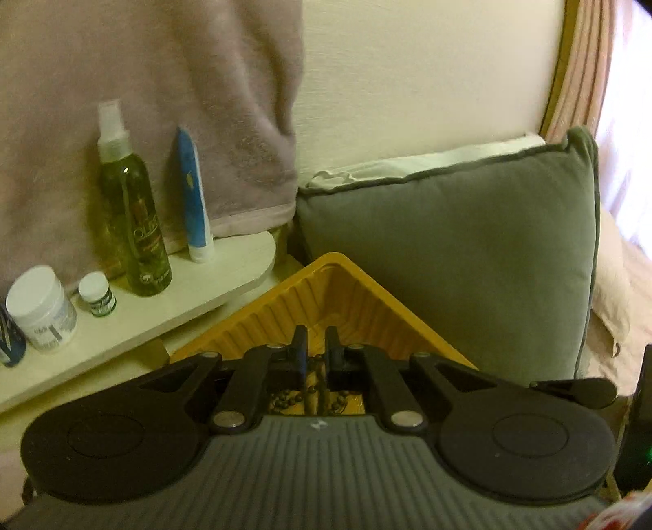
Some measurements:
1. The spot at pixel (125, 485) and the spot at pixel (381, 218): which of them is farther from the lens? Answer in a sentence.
The spot at pixel (381, 218) is further away.
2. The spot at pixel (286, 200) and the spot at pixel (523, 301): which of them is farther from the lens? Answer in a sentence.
The spot at pixel (286, 200) is further away.
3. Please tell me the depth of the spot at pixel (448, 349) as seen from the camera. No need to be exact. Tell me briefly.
Estimated at 224 mm.
